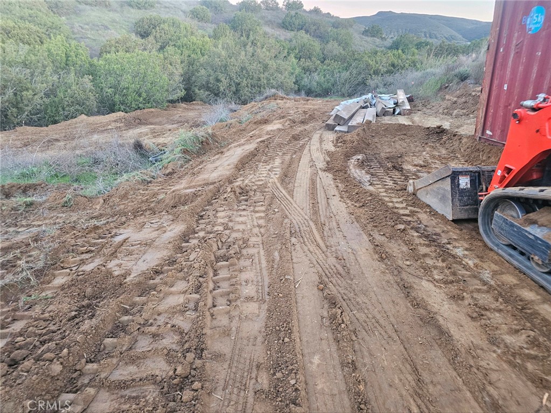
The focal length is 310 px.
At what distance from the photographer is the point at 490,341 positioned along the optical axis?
2.33 metres

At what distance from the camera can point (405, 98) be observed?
41.9 ft

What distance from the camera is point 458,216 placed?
405 centimetres

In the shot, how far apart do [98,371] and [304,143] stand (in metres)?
6.99

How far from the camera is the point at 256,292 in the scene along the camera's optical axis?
2998mm

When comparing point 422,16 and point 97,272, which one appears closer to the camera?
point 97,272

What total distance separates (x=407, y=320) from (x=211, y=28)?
128ft

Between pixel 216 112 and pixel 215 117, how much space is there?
3.33 feet

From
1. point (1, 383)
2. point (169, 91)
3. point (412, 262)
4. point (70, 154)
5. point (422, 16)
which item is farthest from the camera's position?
point (422, 16)

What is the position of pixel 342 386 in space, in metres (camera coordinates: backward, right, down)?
(-2.07, 0.45, 1.22)

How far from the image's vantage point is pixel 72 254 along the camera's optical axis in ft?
12.3

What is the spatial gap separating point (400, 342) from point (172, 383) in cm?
171

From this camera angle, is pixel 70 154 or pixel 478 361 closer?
pixel 478 361

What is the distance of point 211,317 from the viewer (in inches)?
106

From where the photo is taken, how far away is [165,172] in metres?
6.80

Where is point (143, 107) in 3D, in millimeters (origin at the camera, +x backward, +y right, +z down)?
(-15734, -6778, -5090)

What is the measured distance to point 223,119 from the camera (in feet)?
42.1

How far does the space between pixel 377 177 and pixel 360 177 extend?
0.31 meters

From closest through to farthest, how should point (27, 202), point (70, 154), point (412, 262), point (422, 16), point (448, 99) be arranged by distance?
point (412, 262) → point (27, 202) → point (70, 154) → point (448, 99) → point (422, 16)

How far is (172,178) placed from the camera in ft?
21.1

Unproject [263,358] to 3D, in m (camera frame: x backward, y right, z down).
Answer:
(-2.30, -0.09, 1.14)

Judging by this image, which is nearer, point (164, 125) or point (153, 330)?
point (153, 330)

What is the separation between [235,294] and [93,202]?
3.86 meters
